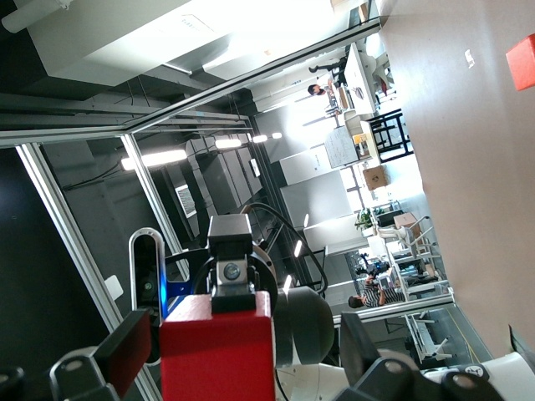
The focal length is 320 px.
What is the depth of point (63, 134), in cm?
112.4
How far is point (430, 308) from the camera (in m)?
1.41
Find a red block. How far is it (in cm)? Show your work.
Location: (521, 56)
Edges: (520, 42), (520, 89)
Span in the image = 89 - 42 = 47 px
Actual span ≈ 5.2 cm
Depth = focal length * actual span / span in the image = 320 * 5.2 / 47 = 35.4 cm
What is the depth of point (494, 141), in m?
0.58
